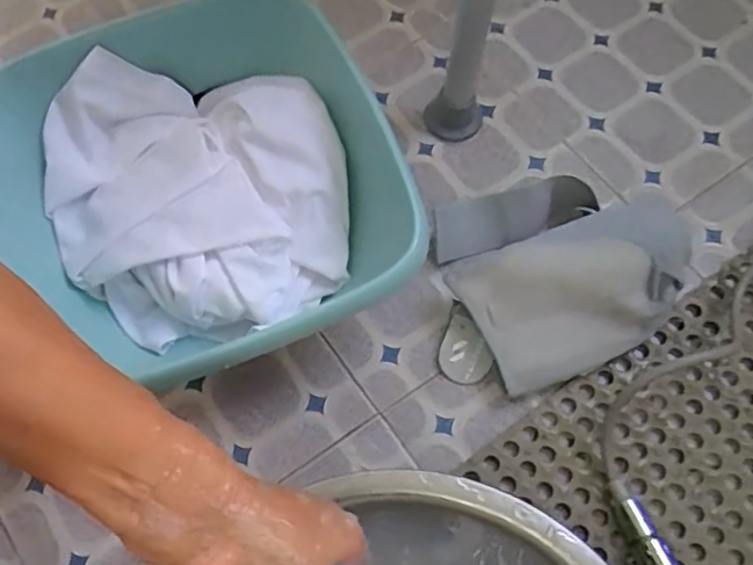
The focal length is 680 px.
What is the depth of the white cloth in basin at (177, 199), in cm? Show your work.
Edges: (43, 195), (348, 195)
Real size ≈ 26.6 cm
Size in the image = 348 - 43 = 305 px
Distance = focal length × real size / size in the image = 680 × 26.6 / 305 = 59.3 cm
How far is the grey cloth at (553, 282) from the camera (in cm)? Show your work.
Edges: (468, 313), (691, 232)
Real size ≈ 19.7 cm
Size in the image = √((691 - 468)² + (313 - 232)²) = 237 px
Distance = focal length × real size / size in the image = 680 × 19.7 / 237 = 56.5 cm
